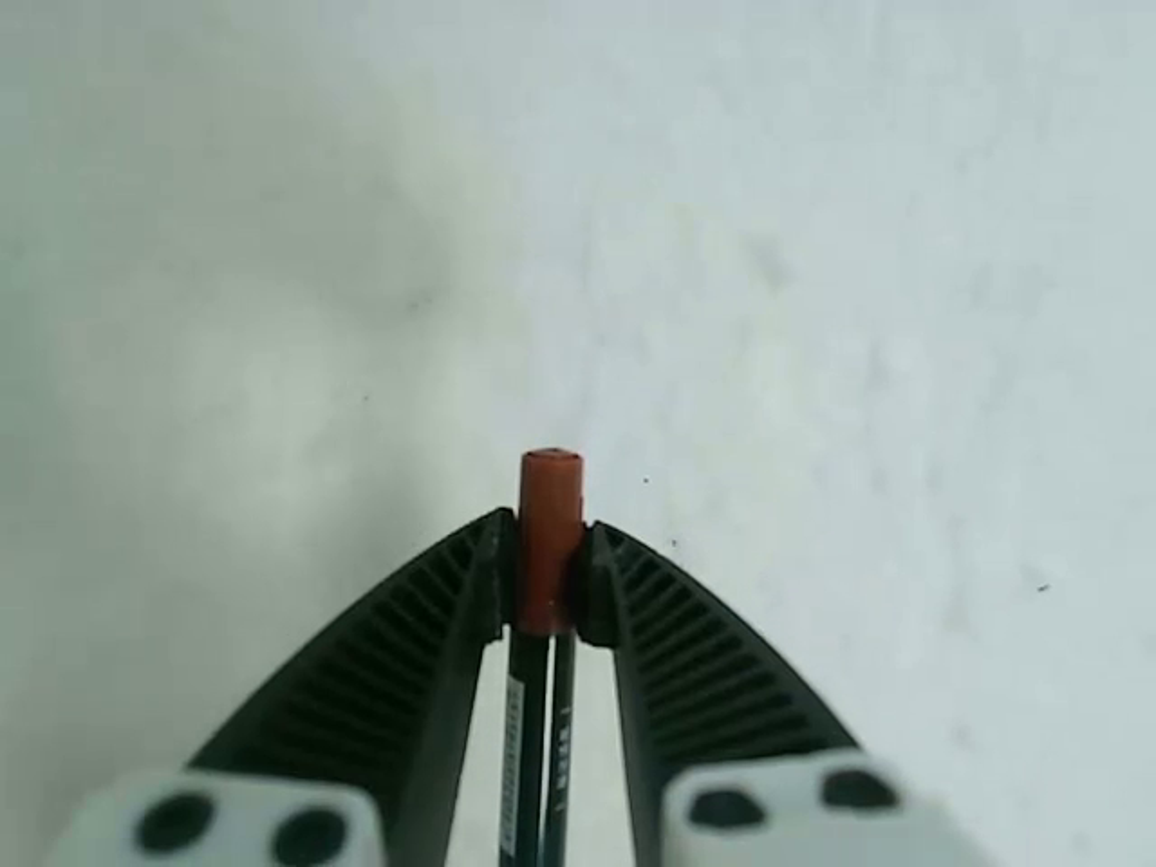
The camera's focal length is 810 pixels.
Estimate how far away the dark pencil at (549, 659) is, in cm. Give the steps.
Actual size ≈ 1.1 cm
Endpoints: (509, 656), (574, 661)
Apparent size = √((574 − 509)² + (661 − 656)²) = 65 px
Distance = focal length × actual size / apparent size = 810 × 1.1 / 65 = 13.7 cm
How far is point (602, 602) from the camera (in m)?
0.120
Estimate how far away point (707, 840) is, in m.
0.072
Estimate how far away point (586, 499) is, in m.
0.184
